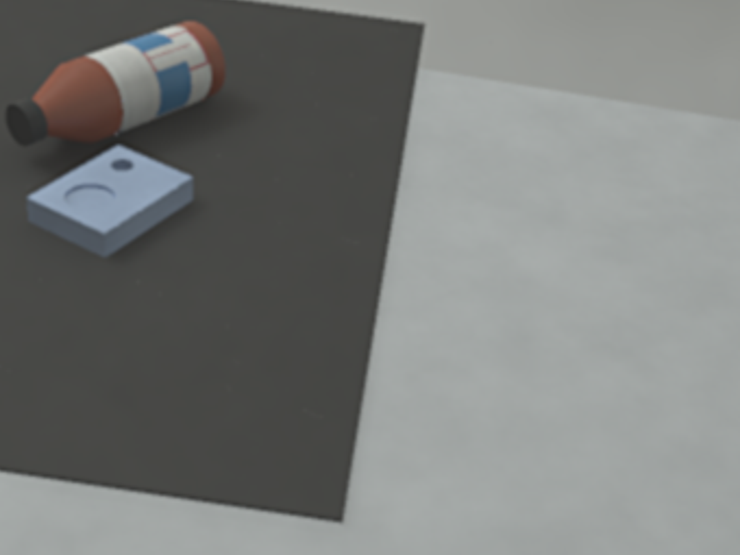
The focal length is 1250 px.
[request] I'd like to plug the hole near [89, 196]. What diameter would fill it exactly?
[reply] about 1.3 inches
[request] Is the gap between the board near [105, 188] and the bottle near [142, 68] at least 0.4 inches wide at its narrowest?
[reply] yes
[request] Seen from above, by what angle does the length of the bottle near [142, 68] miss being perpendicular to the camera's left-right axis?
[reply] about 37 degrees
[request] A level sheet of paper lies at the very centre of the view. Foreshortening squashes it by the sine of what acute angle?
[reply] about 35 degrees
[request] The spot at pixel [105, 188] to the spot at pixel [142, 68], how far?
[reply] about 4.4 inches
